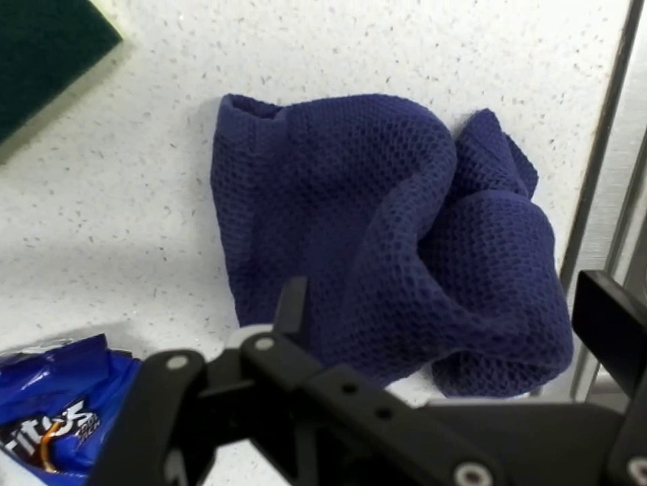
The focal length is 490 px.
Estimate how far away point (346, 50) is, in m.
0.24
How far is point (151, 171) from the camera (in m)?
0.26
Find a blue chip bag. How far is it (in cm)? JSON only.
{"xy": [38, 395], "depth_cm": 25.1}
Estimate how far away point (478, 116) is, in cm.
25.6
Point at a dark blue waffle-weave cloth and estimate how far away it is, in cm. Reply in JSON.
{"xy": [428, 299], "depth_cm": 15.8}
